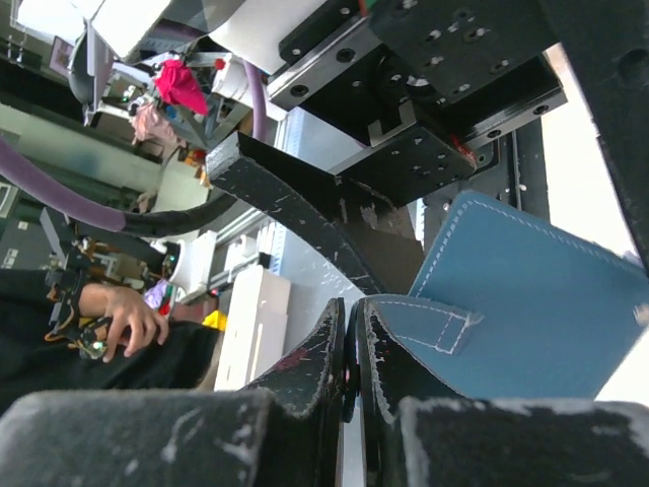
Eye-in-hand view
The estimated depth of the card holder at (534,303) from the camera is 155 millimetres.
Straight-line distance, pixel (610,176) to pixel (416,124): 67 millimetres.
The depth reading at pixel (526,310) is 157 millimetres.
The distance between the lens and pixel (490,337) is 162 millimetres.
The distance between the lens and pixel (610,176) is 112 millimetres.
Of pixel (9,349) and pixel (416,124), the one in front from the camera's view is pixel (416,124).
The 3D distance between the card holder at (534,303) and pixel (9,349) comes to 1088 millimetres.
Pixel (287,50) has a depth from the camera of 134 millimetres.
